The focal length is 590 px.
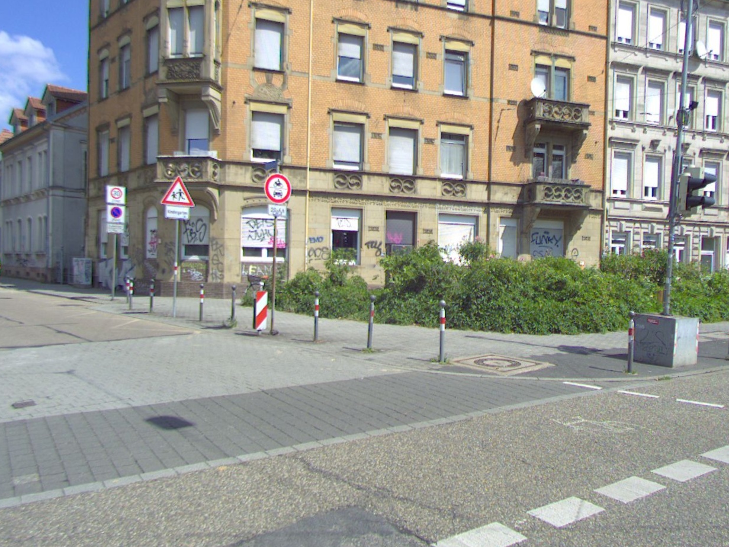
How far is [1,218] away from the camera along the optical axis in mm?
40524

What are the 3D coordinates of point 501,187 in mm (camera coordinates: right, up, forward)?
(5896, 3559, 24971)

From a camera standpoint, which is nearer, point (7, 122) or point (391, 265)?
point (391, 265)

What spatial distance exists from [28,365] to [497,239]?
64.0ft

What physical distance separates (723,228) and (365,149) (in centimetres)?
1903

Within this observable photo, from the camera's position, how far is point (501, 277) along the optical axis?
13561 mm

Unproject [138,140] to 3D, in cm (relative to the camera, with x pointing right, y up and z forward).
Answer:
(-894, 510, 2389)

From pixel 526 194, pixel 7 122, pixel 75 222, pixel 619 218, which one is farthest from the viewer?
pixel 7 122

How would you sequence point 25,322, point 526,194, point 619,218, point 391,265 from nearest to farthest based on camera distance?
point 25,322 → point 391,265 → point 526,194 → point 619,218

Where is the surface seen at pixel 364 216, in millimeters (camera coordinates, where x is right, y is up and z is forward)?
(25, 2173, 23447)

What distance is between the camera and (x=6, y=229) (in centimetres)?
3949

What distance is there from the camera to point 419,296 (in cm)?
1426

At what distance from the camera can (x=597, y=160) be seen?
2632cm

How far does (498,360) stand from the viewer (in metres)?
9.20

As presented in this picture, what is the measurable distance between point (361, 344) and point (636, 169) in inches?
854

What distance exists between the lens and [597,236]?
86.8 ft

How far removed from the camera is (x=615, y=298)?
14.9 m

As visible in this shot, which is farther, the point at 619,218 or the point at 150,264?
the point at 619,218

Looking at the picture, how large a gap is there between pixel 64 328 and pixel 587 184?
2064cm

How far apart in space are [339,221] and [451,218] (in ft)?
15.9

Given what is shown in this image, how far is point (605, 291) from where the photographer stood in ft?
45.6

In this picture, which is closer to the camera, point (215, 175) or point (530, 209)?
point (215, 175)

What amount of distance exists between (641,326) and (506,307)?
365cm
